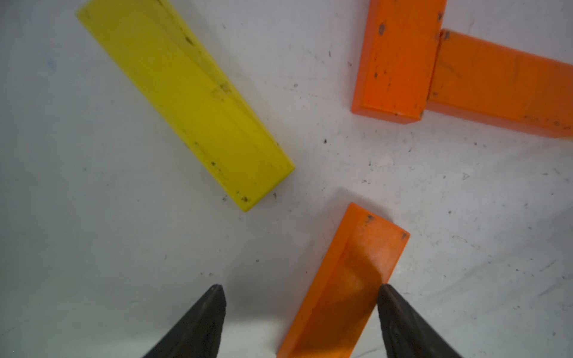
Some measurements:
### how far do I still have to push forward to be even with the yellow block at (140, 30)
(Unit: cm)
2.2 cm.

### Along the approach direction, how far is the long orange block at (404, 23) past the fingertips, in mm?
38 mm.

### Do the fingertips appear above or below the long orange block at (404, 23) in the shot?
Below.

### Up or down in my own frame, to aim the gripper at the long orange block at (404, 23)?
Up.

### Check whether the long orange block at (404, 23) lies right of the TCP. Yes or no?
Yes.

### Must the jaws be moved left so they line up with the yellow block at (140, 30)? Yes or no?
Yes.

